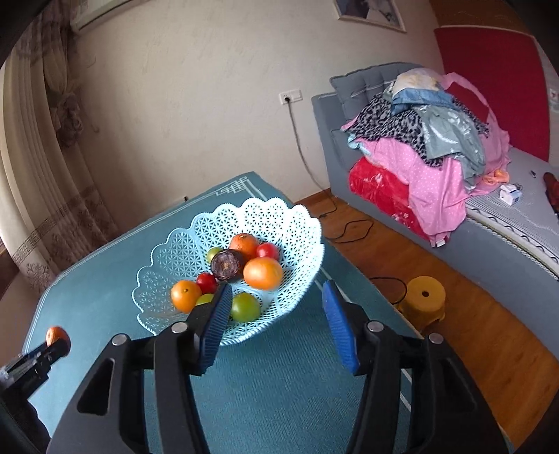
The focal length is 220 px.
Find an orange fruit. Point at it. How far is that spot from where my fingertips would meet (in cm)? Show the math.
Where the fingertips would meet: pixel (279, 289), depth ≈ 12.9 cm
Orange fruit: pixel (262, 273), depth ≈ 20.8 cm
Ahead = object depth − fingertip depth = 20.8 − 12.9 = 7.9 cm
Right of the fingertips ≈ -1.5 cm
Down from the fingertips ≈ 0.6 cm
Distance = √(ahead² + right² + down²) = √(7.9² + (-1.5)² + 0.6²) = 8.1 cm
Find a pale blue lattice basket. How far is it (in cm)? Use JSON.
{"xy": [292, 229], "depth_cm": 25.9}
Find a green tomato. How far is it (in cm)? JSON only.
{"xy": [245, 309], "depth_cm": 18.9}
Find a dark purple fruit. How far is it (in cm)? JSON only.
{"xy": [227, 264], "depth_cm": 24.1}
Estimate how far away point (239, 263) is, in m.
0.24
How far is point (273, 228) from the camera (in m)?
0.28
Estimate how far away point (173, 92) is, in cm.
107.0
